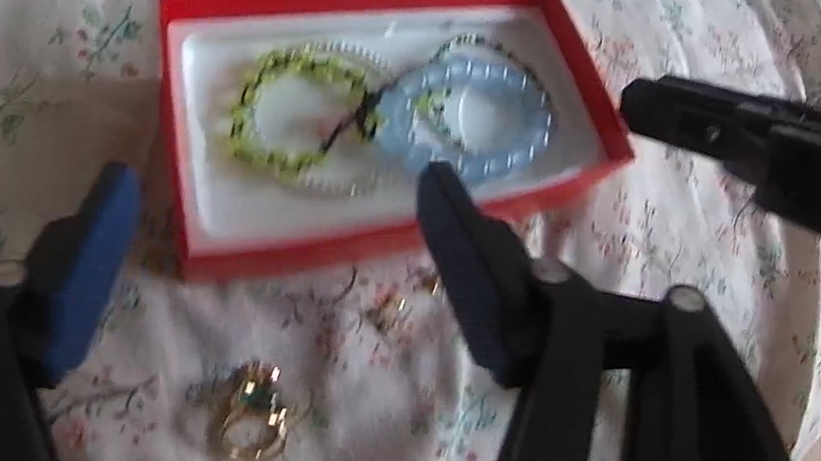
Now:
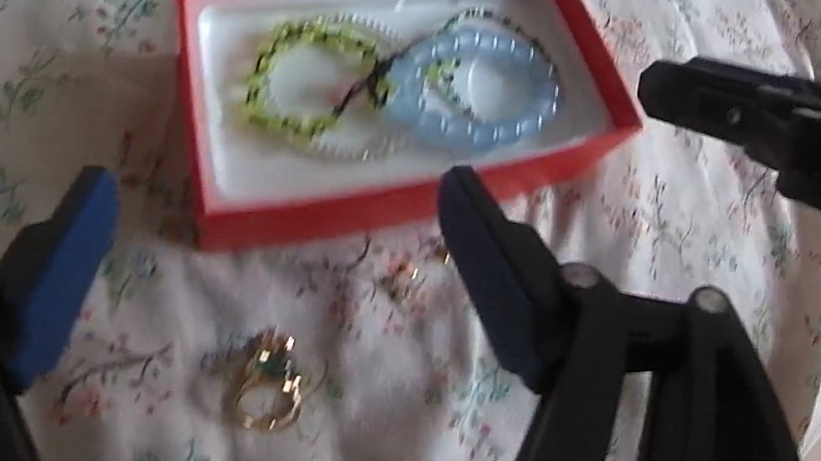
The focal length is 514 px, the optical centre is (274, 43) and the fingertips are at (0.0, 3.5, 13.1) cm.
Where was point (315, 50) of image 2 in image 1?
[303, 80]
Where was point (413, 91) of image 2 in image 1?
[402, 123]
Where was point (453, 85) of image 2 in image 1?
[443, 116]
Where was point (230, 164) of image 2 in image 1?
[213, 196]
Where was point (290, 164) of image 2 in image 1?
[275, 199]
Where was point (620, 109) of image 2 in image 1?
[611, 136]
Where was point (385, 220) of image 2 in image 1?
[373, 253]
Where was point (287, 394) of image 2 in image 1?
[273, 427]
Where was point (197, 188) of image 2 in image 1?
[180, 219]
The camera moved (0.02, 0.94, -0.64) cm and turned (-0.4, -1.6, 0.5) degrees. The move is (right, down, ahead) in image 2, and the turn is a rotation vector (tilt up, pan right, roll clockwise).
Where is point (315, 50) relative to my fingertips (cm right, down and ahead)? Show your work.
Match in image 1: (303, 80)
Lens distortion: small
With the camera's turn undone = (303, 80) rotated by (0.4, 1.6, -0.5) degrees = (318, 76)
Parallax in y = 76 − 50 = 26 px
Pixels from centre = 76 − 43 = 33 px
Depth = (focal length × move down − pixels from centre × move ahead) / parallax = (514 × 0.94 − 33 × (-0.64)) / 26 = (483.16 − (-21.12)) / 26 = 504.28 / 26 = 19.4 cm
Right of the camera = (x − centre x) × depth / focal length = (315 − 274) × 19.4 / 514 = 1.5 cm
Down from the camera = (y − centre y) × depth / focal length = (50 − 43) × 19.4 / 514 = 0.3 cm
From the fingertips = (right, down, depth) − fingertips = (1.5, 0.3, 19.4) − (0.0, 3.5, 13.1) = (1.5, -3.2, 6.3) cm
Between the fingers? no
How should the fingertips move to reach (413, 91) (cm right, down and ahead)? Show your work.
Match in image 1: (402, 123)
Lens distortion: small
With the camera's turn undone = (402, 123) rotated by (0.4, 1.6, -0.5) degrees = (418, 119)
Parallax in y = 119 − 91 = 28 px
Pixels from centre = 119 − 43 = 76 px
Depth = (focal length × move down − pixels from centre × move ahead) / parallax = (514 × 0.94 − 76 × (-0.64)) / 28 = (483.16 − (-48.64)) / 28 = 531.8 / 28 = 19.0 cm
Right of the camera ≈ 5.3 cm
Down from the camera ≈ 1.8 cm
From the fingertips = (right, down, depth) − fingertips = (5.3, 1.8, 19.0) − (0.0, 3.5, 13.1) = (5.3, -1.7, 5.9) cm
Between the fingers? no
